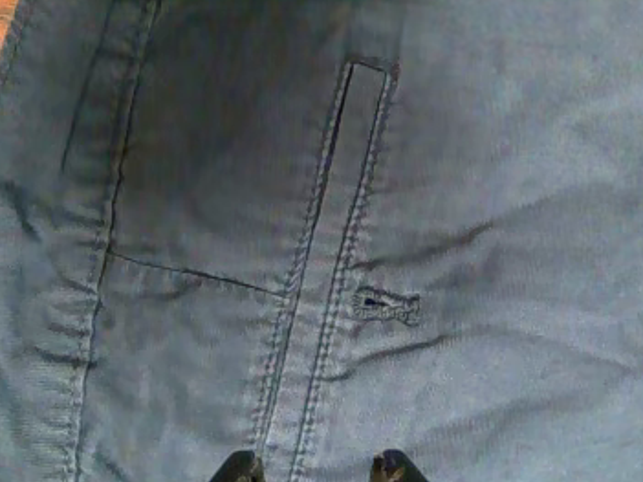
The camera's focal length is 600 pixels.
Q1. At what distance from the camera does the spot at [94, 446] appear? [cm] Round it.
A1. 17

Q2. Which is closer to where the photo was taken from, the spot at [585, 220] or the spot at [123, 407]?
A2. spot at [123, 407]

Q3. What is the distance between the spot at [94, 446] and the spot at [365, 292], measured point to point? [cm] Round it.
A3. 9

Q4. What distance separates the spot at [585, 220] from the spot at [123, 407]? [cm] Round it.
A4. 16

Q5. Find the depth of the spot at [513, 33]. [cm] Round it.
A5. 19

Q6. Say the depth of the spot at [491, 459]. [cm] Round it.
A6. 19

